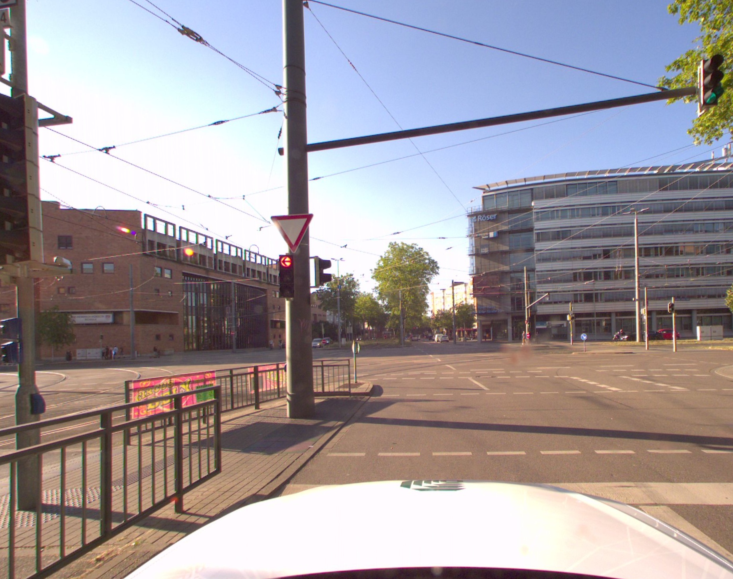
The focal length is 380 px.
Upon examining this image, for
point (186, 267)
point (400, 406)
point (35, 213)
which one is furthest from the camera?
point (186, 267)

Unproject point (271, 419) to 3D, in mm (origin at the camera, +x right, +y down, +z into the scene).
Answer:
(-1752, 2457, 7451)

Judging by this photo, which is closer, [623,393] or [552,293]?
[623,393]

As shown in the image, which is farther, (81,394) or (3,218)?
(81,394)

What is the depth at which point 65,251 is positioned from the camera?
197ft

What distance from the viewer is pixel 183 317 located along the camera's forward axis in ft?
219

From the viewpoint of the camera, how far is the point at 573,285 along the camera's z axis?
55.0 metres

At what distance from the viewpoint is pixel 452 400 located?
28.6 feet

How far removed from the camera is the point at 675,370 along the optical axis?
42.3ft

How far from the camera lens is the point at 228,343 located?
71.9m

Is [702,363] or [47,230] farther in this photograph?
[702,363]

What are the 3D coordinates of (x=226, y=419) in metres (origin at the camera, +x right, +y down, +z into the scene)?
(-2.64, 2.51, 7.75)

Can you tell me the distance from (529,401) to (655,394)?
337 cm

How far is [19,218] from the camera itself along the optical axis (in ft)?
12.0

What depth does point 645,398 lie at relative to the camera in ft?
25.6

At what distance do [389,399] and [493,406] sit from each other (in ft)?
8.57

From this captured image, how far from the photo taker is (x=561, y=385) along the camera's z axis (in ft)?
34.2

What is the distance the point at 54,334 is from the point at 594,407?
61.1 meters

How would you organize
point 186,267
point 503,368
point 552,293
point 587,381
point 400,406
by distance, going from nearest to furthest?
point 400,406 → point 587,381 → point 503,368 → point 552,293 → point 186,267

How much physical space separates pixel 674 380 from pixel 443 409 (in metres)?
8.59

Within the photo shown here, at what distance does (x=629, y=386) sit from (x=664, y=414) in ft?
12.7

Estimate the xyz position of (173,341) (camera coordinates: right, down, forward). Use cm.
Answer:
(-2885, 821, 6390)

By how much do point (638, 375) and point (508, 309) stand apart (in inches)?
1952
